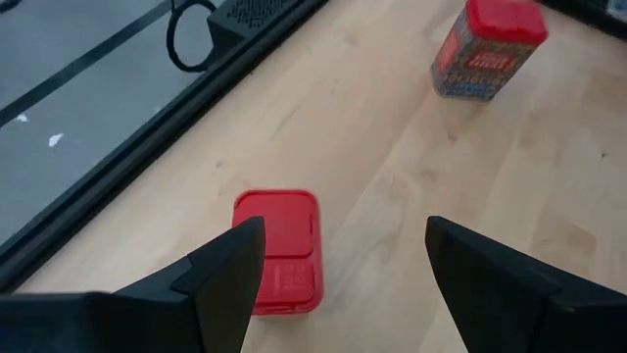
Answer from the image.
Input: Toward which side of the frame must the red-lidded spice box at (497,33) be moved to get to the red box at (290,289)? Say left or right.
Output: Left.
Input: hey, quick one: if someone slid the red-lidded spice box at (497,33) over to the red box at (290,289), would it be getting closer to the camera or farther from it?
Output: Closer.
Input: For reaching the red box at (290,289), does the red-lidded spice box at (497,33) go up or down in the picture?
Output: Down.
